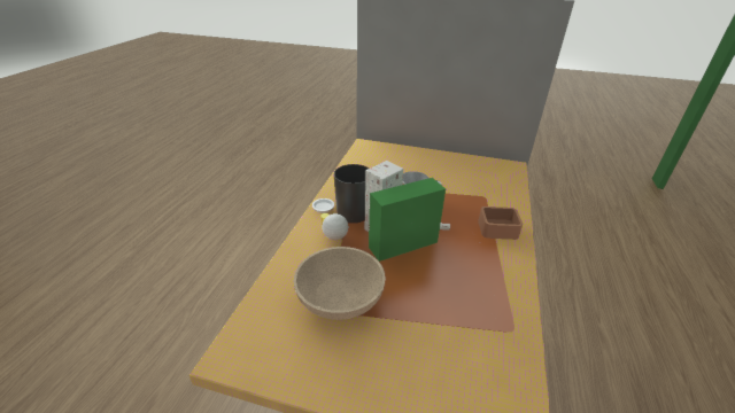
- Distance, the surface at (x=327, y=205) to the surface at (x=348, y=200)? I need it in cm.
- about 11 cm
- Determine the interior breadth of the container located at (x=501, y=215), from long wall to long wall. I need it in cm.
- about 6 cm
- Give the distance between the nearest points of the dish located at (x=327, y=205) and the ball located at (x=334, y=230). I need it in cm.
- about 7 cm
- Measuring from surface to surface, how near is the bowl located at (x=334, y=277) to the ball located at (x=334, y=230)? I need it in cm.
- about 7 cm
